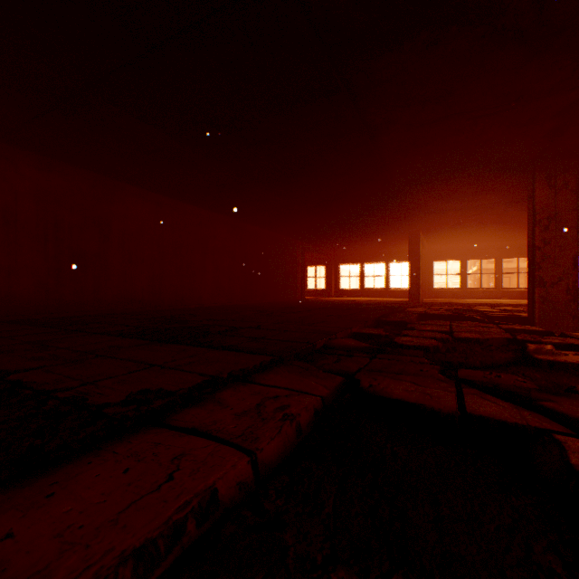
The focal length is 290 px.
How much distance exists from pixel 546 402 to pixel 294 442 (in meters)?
1.08

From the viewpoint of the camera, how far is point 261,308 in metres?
6.90

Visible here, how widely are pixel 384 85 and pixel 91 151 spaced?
14.5 feet

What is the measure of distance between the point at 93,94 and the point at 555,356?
5.22 meters

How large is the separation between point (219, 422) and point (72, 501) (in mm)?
466

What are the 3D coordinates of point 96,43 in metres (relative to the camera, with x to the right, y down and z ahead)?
(-1.72, -2.18, 2.57)

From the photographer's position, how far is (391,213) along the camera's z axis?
8383 millimetres

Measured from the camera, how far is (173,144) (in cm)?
436

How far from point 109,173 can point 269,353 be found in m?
5.37

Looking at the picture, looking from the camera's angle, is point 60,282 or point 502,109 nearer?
point 502,109

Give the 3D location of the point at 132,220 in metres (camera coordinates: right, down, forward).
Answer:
(-3.31, -1.46, 6.10)

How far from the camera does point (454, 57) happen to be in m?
2.78

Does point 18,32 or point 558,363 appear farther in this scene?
point 18,32

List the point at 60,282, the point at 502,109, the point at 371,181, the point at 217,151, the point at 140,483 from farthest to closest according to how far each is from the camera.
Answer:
the point at 371,181
the point at 60,282
the point at 217,151
the point at 502,109
the point at 140,483

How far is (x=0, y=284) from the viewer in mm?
4285

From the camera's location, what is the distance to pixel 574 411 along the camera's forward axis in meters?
1.14

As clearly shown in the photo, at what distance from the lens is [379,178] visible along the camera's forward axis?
5711 millimetres

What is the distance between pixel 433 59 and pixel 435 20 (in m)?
0.50

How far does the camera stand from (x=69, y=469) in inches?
31.3

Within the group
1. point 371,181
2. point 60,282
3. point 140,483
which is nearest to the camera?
point 140,483

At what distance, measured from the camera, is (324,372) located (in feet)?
5.82

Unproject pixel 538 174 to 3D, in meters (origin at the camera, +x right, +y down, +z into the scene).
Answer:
(4.37, -2.02, 5.07)
